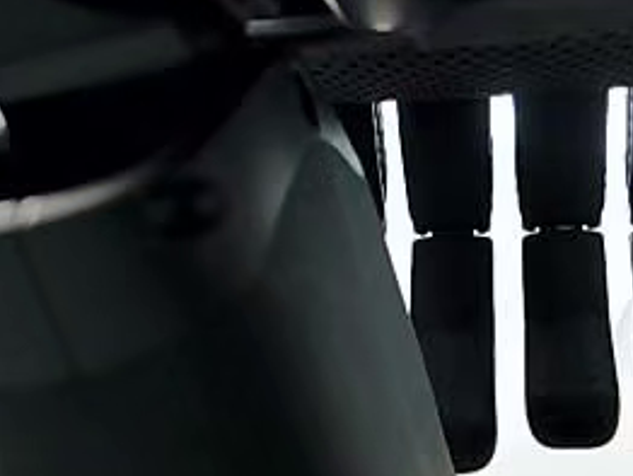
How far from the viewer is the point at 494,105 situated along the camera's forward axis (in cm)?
12.9

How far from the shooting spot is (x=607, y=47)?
0.067 metres

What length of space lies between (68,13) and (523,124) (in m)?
0.091

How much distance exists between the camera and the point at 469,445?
13.0cm

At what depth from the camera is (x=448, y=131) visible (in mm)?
130

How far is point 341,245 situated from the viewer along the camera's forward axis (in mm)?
63

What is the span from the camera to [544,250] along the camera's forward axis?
143mm

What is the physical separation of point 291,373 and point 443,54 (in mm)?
35

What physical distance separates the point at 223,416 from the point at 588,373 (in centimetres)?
10.2

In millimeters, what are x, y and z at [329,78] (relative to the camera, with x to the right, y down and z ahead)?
(2, -16, 80)

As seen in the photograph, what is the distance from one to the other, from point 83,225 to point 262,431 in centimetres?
1.8

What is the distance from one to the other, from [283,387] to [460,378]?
86 mm

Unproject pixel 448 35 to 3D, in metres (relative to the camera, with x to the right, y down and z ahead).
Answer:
(0.011, -0.017, 0.063)

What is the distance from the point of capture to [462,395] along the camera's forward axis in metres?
0.133

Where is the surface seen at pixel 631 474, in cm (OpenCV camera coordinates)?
(24.8, 18.9, 53.3)

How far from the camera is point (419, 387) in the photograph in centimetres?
7.7

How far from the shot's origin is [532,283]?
5.67 inches

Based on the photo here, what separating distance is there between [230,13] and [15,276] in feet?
0.079
